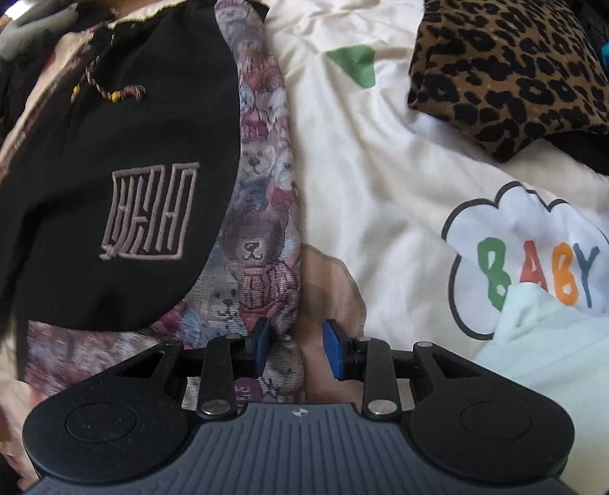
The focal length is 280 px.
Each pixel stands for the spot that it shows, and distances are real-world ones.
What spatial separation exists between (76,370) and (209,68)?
285 mm

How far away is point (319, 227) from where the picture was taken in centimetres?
17.1

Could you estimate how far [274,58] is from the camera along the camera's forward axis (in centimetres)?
19.8

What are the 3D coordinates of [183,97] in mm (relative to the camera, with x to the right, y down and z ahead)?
(-104, -141, 203)

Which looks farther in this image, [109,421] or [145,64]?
[145,64]

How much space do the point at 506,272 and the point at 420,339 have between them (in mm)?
77

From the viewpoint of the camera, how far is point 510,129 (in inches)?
5.41

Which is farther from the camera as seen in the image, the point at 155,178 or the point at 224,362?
the point at 155,178

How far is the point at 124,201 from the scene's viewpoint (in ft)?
0.63

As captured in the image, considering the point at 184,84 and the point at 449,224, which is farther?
the point at 184,84

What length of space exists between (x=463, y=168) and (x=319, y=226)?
0.10 meters

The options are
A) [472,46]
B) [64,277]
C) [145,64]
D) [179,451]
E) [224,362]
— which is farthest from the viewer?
[145,64]

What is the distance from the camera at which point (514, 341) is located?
0.360 ft

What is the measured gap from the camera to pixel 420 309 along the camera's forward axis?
147mm

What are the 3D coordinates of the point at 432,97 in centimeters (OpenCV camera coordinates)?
(8.2, -10.2, 14.5)

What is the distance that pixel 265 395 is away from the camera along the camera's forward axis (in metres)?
0.14

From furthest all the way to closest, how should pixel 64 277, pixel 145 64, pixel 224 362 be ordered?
pixel 145 64
pixel 64 277
pixel 224 362

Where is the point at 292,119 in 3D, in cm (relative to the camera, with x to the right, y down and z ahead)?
(-0.7, -10.3, 19.1)

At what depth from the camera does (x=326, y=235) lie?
0.554ft

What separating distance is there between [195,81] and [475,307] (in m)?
0.28

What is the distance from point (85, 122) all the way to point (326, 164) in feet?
0.93

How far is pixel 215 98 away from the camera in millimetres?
198

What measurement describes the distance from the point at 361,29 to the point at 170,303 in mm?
294
